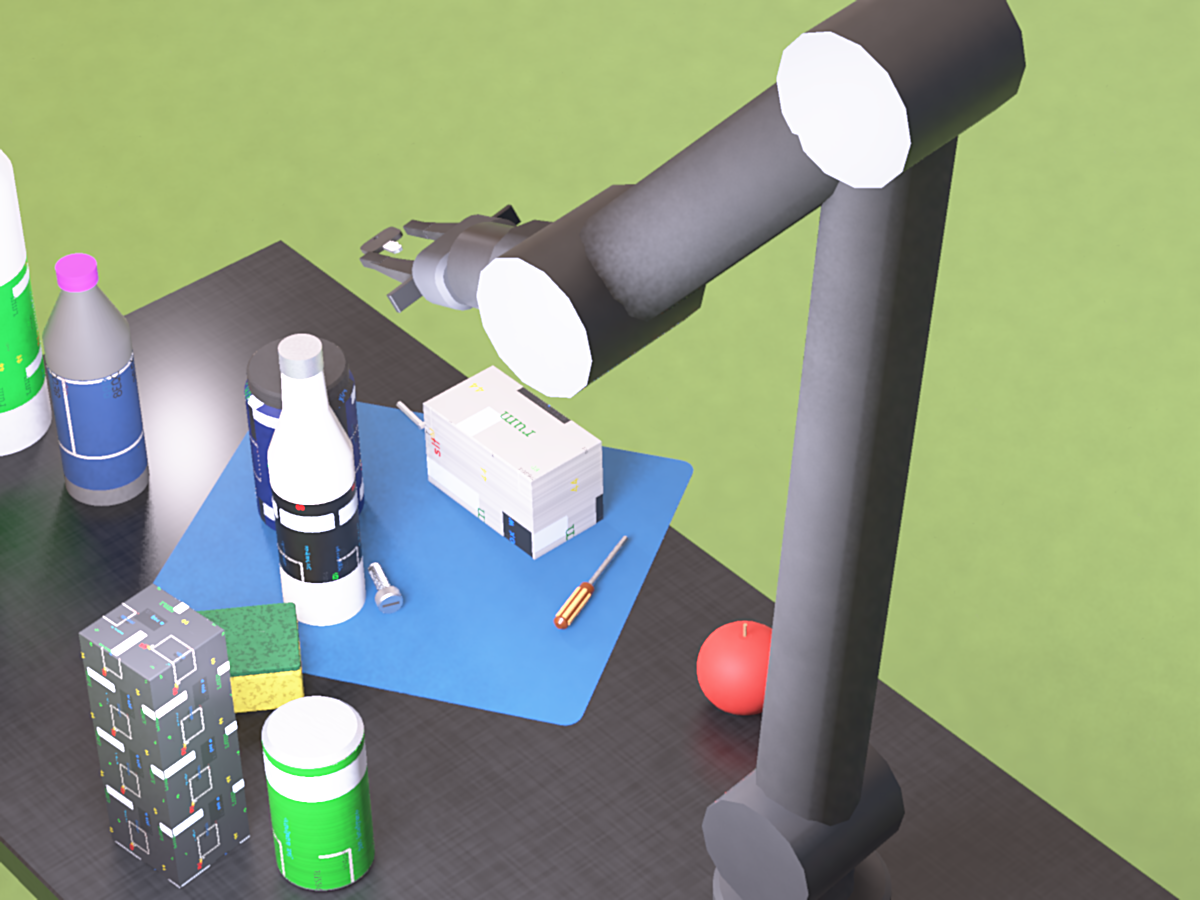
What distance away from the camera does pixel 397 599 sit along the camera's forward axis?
2431mm

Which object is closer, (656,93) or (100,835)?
(100,835)

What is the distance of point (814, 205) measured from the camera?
1785mm

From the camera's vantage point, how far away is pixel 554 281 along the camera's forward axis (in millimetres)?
1838

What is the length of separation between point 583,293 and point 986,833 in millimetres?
601

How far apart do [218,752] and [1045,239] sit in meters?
1.906

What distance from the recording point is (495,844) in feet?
7.403

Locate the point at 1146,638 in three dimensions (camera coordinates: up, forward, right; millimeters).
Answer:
(-189, 3354, 547)

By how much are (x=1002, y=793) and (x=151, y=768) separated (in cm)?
57.6

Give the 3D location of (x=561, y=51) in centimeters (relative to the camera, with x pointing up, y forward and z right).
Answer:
(50.2, 422.3, -4.9)

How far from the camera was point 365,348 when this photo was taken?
8.814 feet

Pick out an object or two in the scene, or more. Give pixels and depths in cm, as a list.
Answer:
- bottle (314,493): 235.1 cm
- box (514,461): 245.0 cm

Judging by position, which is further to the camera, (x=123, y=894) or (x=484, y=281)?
(x=123, y=894)

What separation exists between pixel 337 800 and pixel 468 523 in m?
0.389

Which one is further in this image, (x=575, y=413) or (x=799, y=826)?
(x=575, y=413)

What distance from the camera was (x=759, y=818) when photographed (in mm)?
2088

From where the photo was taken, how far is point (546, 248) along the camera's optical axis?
185.6cm

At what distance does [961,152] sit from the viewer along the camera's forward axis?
13.217ft
